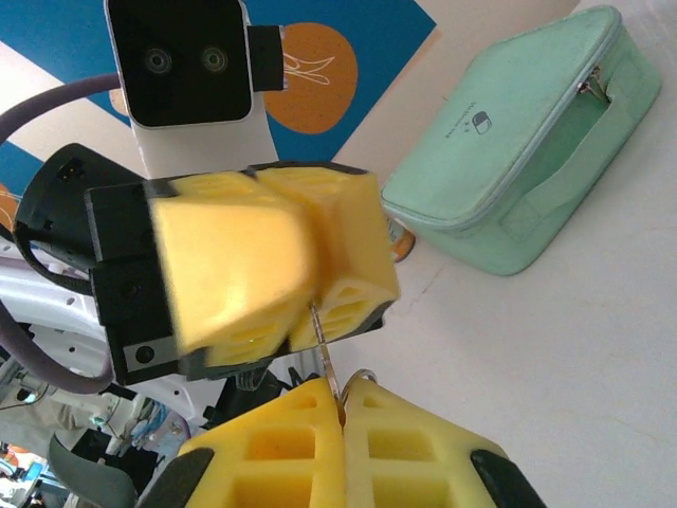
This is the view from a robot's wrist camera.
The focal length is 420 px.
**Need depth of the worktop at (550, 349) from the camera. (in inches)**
Looks like 13.3 in.

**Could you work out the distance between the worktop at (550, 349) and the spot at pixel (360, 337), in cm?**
~28.6 cm

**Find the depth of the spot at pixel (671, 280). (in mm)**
Roughly 292 mm from the viewpoint.

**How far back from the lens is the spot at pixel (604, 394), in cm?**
It's roughly 28.7 cm from the lens.

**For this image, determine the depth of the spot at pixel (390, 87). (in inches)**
I'd estimate 26.1 in.

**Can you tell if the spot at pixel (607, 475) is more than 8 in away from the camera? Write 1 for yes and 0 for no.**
1

